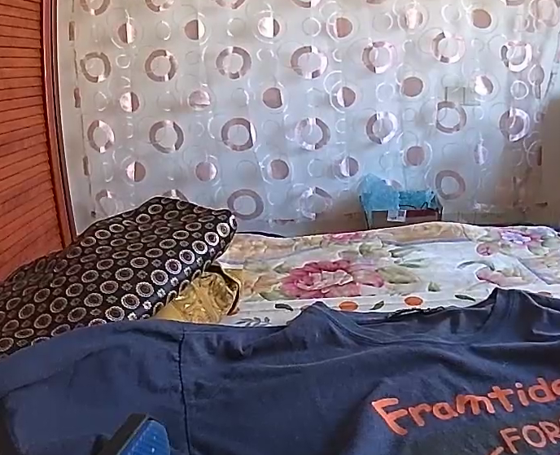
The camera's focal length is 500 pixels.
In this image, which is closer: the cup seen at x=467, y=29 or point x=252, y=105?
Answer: I can't tell, because I don't see any cup.
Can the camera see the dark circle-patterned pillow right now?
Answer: Yes
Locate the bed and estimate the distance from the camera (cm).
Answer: x=389, y=264, 129cm
